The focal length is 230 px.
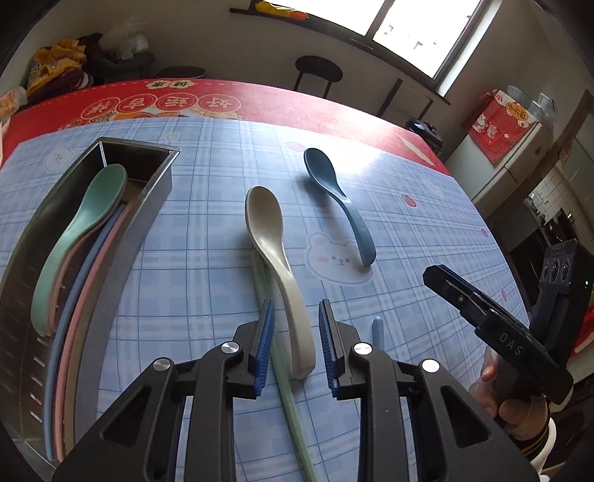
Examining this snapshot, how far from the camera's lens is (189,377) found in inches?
2.55

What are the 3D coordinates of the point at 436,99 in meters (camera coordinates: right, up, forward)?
(1.004, 1.055, 1.144)

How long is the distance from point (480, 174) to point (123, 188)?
192.4 cm

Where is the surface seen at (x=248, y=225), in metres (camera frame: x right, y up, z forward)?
(-0.034, 0.016, 0.166)

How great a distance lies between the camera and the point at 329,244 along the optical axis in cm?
20.5

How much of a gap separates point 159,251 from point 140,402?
0.121 metres

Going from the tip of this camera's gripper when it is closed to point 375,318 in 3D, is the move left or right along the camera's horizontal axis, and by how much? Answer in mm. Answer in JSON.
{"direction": "right", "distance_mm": 66}

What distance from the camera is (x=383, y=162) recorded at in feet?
1.155

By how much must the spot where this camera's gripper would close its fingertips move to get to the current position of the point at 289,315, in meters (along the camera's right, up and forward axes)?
(-0.003, -0.007, 0.005)

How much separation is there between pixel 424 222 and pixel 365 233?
0.151m

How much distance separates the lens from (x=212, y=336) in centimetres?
13.0

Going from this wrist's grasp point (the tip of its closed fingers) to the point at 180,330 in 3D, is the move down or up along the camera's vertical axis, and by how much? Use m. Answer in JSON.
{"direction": "down", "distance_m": 0.018}

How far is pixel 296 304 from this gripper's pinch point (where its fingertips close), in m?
0.011

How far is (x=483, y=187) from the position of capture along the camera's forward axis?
1216 millimetres

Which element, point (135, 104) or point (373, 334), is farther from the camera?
point (135, 104)

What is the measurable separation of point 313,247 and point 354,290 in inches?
2.03

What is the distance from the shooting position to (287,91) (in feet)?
1.376

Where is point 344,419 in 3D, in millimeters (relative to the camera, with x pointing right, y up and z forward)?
(34, -119, 122)

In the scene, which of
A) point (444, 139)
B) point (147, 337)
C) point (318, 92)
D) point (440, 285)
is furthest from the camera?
point (444, 139)

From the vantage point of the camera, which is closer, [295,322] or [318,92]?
[295,322]

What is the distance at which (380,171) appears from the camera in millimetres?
327

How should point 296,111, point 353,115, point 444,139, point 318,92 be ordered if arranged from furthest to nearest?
1. point 444,139
2. point 318,92
3. point 353,115
4. point 296,111

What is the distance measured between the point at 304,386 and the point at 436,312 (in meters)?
0.164

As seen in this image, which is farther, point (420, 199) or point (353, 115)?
point (353, 115)

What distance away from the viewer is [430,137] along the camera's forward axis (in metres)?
1.013

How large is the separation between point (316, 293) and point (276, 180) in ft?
0.413

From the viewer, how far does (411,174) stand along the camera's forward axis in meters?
0.372
